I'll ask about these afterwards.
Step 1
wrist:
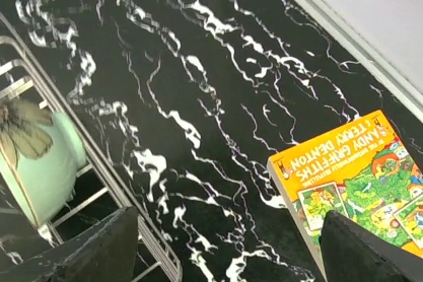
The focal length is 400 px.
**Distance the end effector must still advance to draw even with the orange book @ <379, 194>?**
5.7 inches.

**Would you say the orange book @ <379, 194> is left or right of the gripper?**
Right.

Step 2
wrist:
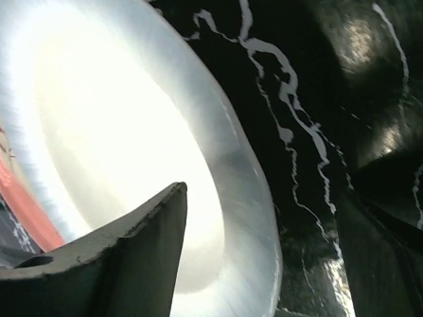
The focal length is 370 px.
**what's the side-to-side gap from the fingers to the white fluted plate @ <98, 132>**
Left 3.6 inches.

